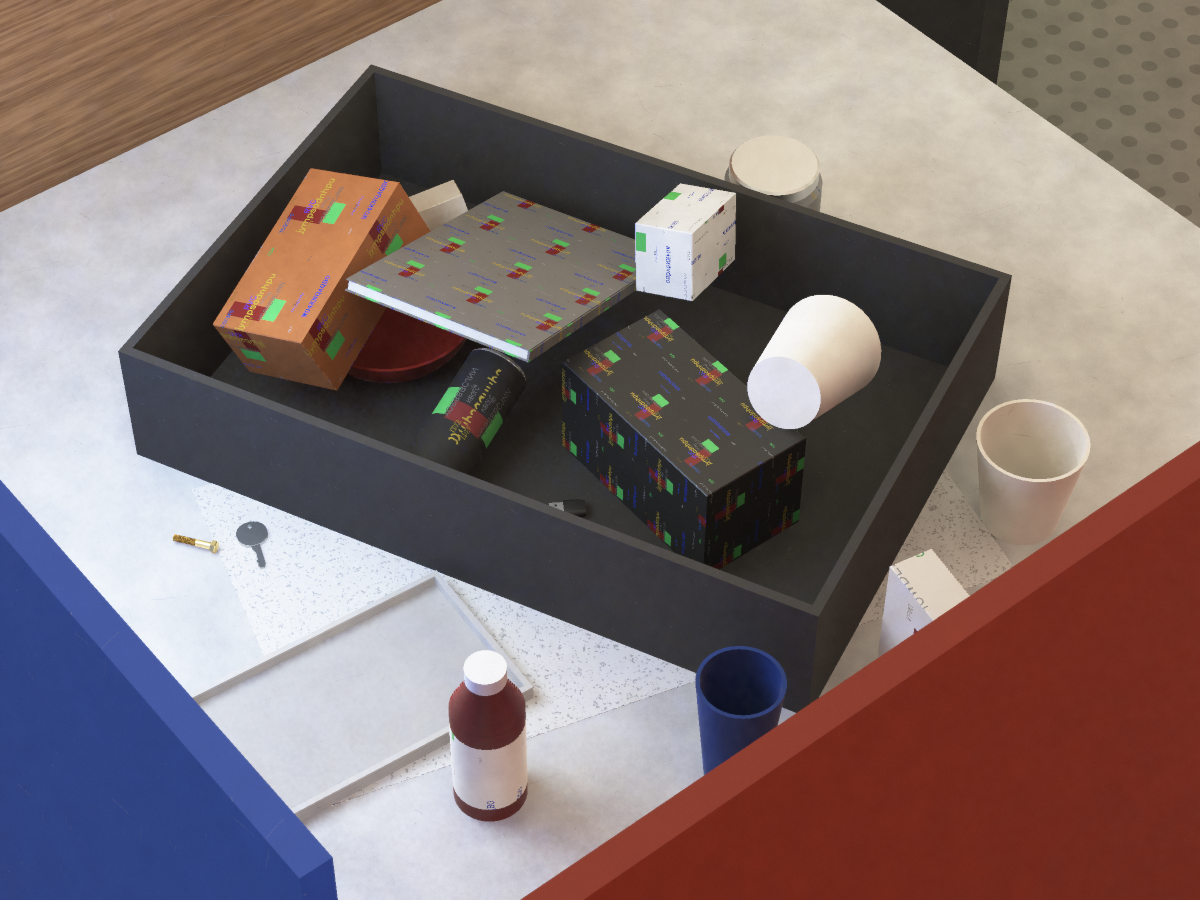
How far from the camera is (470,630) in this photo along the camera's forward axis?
2017 mm

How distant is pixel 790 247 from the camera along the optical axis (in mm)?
2205

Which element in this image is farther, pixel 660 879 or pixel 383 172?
pixel 383 172

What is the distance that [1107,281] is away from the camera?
2.293 m

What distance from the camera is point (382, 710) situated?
1.965 metres

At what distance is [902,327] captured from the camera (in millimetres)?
2209

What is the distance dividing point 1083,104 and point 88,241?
5.395ft

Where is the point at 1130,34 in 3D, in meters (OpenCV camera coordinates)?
(0.734, -0.575, 3.609)

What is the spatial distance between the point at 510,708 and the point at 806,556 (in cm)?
34.7

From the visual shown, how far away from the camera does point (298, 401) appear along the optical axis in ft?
7.165

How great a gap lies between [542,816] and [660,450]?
30.2 cm

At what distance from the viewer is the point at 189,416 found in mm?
2074

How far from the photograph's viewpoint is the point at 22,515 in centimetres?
144.8

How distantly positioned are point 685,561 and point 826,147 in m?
0.633

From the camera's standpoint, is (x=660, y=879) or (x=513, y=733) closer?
(x=660, y=879)

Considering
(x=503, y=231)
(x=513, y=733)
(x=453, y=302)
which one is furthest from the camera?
(x=503, y=231)

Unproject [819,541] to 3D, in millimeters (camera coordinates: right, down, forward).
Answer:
(175, 73, 2082)
